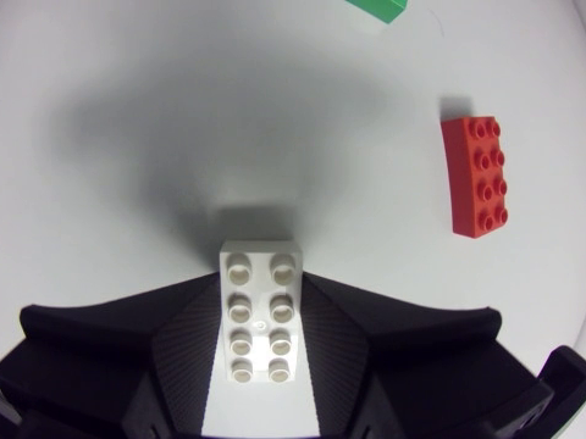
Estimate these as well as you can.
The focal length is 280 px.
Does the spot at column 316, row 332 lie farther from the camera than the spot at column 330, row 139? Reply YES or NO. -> NO
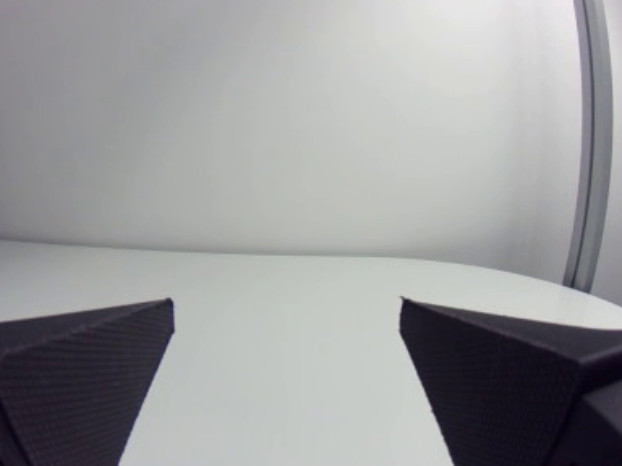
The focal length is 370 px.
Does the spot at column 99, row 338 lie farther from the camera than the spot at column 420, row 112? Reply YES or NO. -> NO
